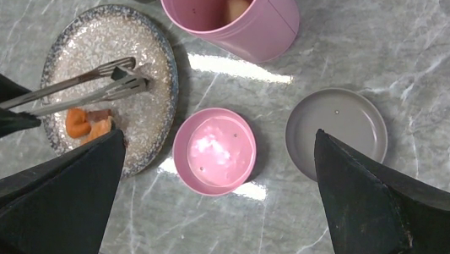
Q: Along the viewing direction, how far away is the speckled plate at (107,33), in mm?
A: 532
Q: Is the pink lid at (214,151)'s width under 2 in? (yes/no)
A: No.
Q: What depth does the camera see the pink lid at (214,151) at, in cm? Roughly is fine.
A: 45
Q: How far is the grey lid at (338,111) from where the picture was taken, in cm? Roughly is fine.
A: 39
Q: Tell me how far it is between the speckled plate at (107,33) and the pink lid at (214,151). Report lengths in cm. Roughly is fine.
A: 26
